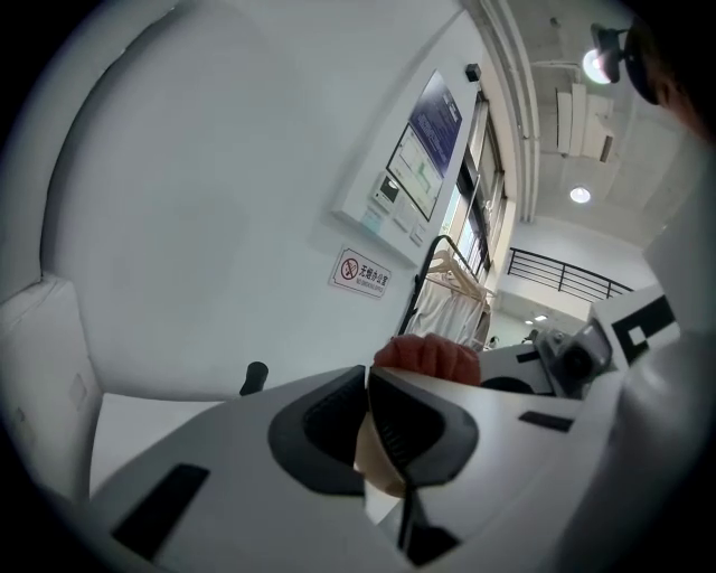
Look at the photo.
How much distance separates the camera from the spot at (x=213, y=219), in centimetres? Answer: 24.3 centimetres
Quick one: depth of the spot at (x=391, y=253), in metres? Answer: 0.587 metres
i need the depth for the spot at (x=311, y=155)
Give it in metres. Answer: 0.324 metres
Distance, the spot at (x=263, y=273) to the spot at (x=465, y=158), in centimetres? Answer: 191.1 centimetres
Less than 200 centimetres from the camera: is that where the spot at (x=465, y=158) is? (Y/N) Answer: Y
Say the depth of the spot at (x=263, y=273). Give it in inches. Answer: 13.6 inches
